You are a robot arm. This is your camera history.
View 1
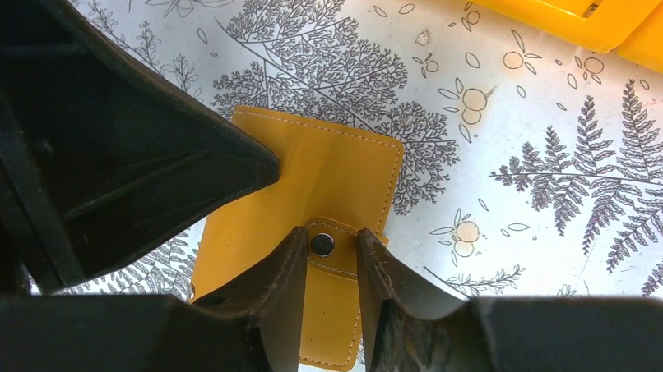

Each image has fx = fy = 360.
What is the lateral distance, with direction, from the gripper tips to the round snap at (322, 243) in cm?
Left by 0.4 cm
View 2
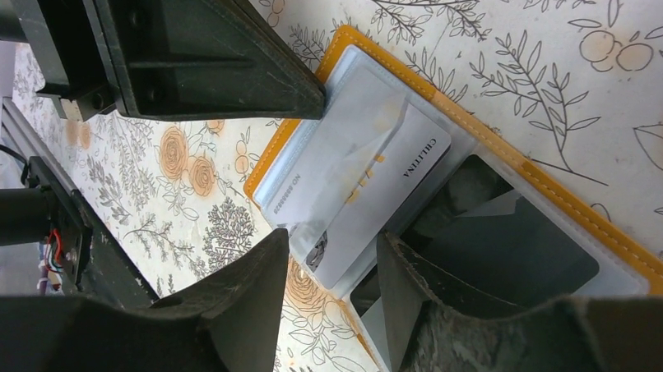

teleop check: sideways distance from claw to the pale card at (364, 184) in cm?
Right by 1.4 cm
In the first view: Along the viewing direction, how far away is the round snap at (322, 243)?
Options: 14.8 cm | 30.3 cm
14.8 cm
